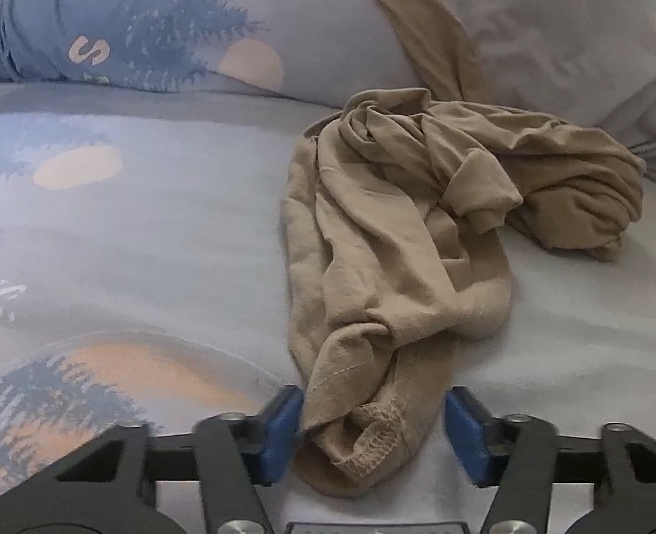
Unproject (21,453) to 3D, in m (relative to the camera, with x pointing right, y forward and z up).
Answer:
(-0.103, 0.116, -0.058)

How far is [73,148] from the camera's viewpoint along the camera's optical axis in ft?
1.13

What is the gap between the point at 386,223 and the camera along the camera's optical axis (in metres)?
0.22

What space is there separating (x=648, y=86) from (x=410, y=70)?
31.3cm

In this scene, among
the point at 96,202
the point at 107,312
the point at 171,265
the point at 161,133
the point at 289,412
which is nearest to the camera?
the point at 289,412

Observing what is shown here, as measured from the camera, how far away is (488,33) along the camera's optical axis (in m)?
0.42

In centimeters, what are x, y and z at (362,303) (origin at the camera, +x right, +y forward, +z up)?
(1.3, 16.5, -1.3)

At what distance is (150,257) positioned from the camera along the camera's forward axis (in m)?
0.23

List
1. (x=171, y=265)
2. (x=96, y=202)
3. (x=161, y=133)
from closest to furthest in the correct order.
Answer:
(x=171, y=265) < (x=96, y=202) < (x=161, y=133)

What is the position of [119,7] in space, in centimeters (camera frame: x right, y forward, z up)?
(-25.8, 44.4, 31.0)

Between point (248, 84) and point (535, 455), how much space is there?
18.85 inches

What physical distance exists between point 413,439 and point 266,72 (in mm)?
424

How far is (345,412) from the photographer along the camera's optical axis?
0.14 meters

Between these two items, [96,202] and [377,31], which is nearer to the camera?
[96,202]

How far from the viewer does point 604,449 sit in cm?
7.5

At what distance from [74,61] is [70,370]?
509 millimetres

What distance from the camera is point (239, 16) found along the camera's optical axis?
43.1 centimetres

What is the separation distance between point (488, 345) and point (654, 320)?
133 mm

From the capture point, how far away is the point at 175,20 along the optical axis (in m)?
0.44

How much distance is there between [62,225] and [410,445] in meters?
0.23

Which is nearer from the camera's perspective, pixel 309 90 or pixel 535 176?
pixel 535 176

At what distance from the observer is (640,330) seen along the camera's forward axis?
21.8 centimetres

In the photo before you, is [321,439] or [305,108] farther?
[305,108]
